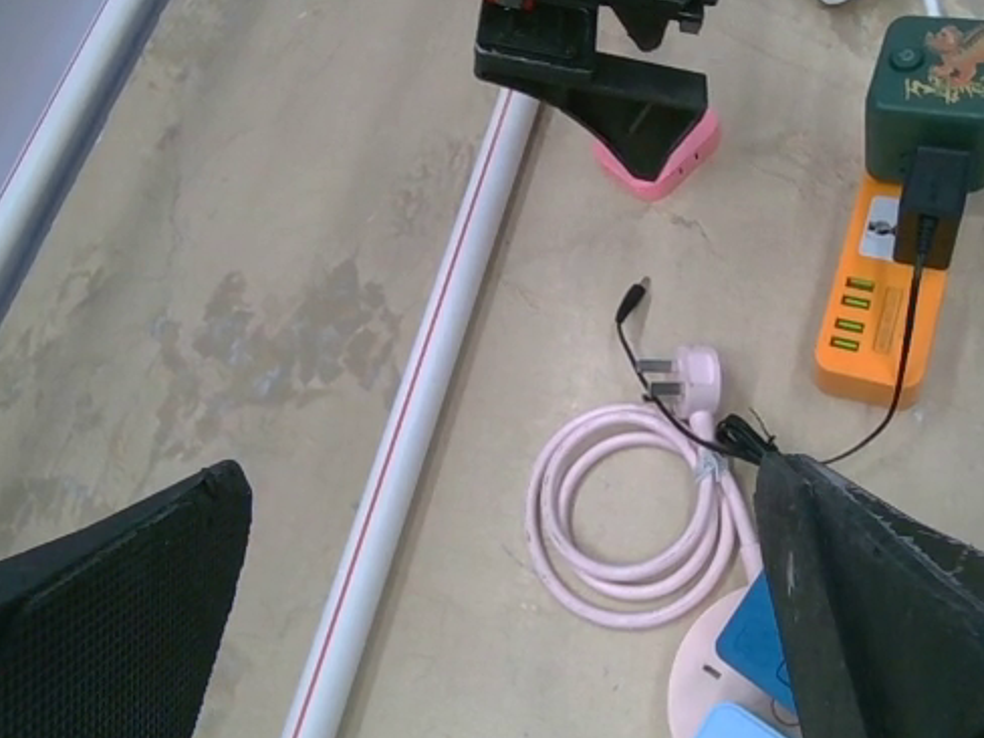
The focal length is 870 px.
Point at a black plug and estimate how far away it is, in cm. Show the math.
Pixel: (936, 178)
Opposite edges: (921, 263), (942, 150)
Apparent size = √((942 - 921)² + (263 - 150)²) = 115 px
Real size ≈ 5.0 cm
Distance from the camera = focal length × real size / apparent size = 870 × 5.0 / 115 = 37.8 cm
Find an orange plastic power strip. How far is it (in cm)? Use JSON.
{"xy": [859, 339], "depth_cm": 39.9}
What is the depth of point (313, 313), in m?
0.535
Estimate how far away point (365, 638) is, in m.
0.430
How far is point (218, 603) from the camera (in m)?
0.129
